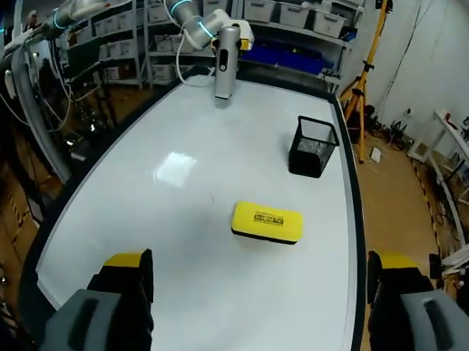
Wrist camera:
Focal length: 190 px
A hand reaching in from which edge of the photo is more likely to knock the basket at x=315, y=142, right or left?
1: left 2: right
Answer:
2
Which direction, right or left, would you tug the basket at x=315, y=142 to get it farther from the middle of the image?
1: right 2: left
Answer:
1
